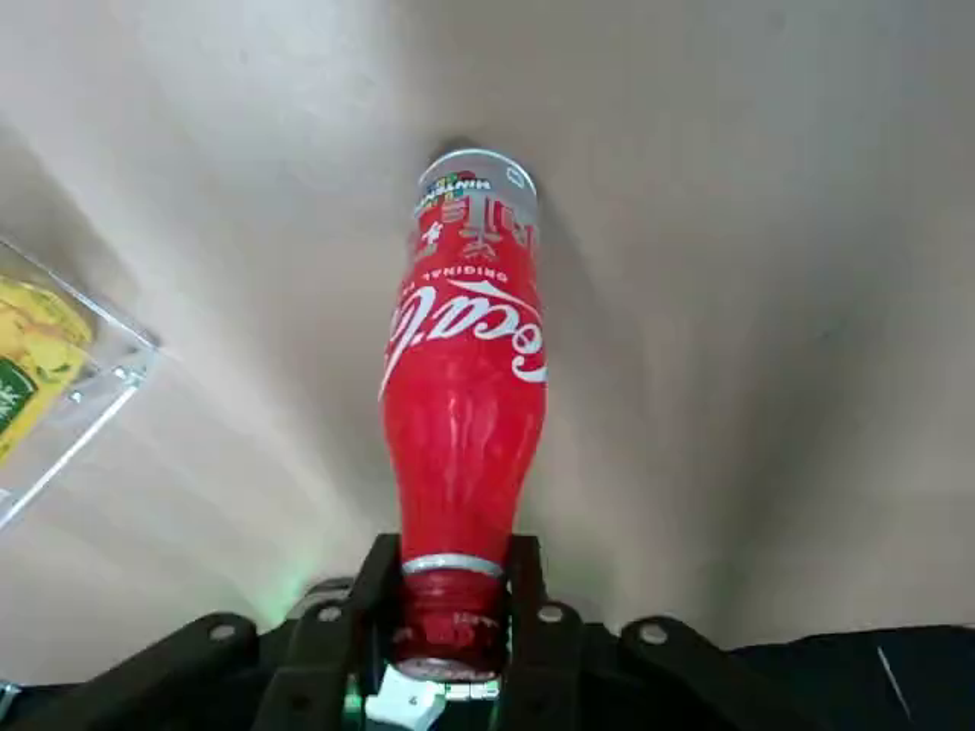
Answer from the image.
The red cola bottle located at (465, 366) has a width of 4.6 centimeters.
